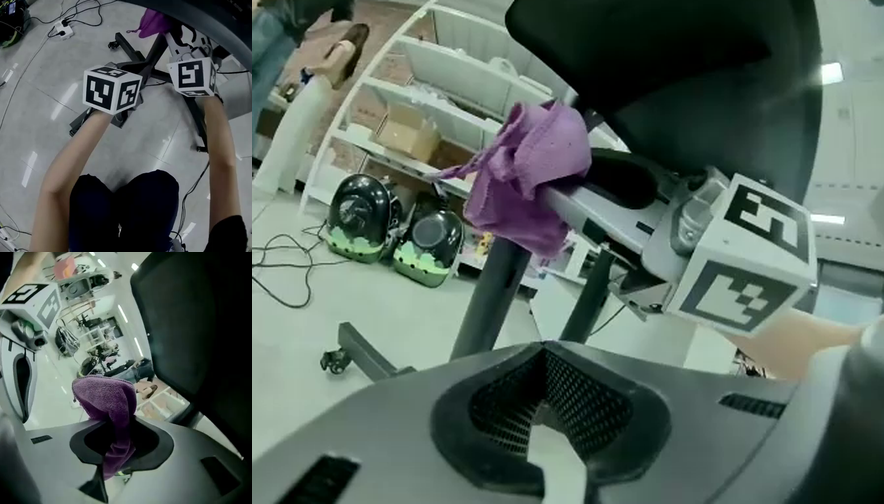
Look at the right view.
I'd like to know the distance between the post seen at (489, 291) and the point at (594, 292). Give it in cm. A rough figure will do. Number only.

20

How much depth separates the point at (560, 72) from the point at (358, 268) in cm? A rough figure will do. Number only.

41

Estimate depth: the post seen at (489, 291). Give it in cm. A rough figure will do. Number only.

21

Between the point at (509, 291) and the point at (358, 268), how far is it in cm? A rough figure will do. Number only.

93

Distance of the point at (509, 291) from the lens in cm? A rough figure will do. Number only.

22

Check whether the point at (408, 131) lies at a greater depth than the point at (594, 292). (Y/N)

Y

